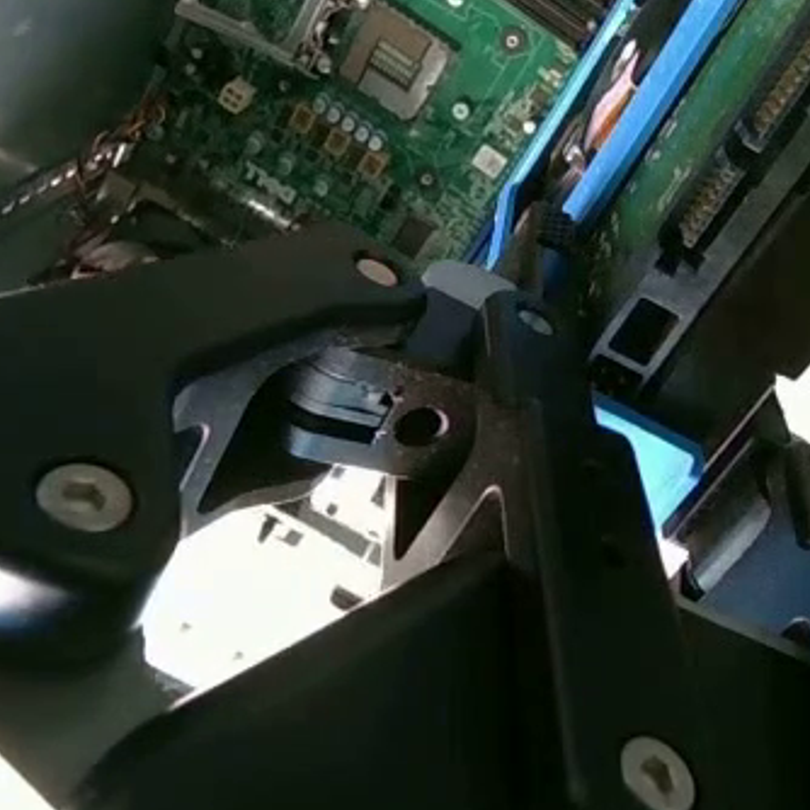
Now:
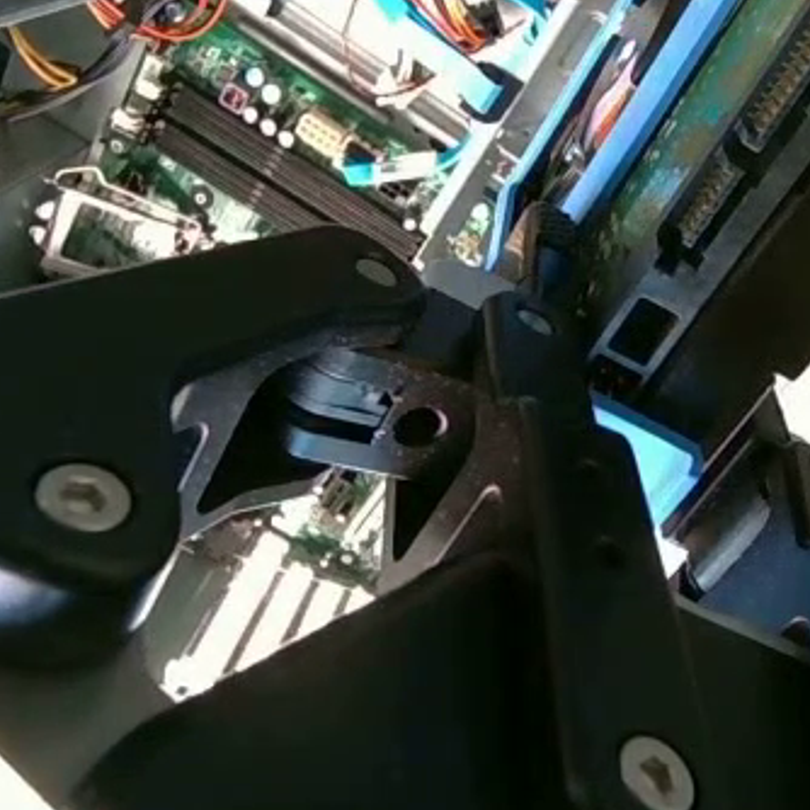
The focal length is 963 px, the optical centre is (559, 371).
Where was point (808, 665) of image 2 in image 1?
on the gripper
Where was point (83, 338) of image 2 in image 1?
on the gripper
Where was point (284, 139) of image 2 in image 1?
out of view
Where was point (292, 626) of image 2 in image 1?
hidden
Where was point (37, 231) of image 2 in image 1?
out of view
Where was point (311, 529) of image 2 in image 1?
hidden
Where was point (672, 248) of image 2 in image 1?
moved
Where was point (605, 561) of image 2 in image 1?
on the gripper
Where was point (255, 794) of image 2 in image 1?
on the gripper
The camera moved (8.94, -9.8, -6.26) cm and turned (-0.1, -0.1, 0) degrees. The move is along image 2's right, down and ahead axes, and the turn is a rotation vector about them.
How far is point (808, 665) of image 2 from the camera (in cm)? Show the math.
Match in image 1: it moves with the camera, so can't triangulate
Depth by eye ~ 9.3 cm
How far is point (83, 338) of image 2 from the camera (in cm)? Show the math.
Match in image 1: it moves with the camera, so can't triangulate
Depth by eye ~ 8.1 cm
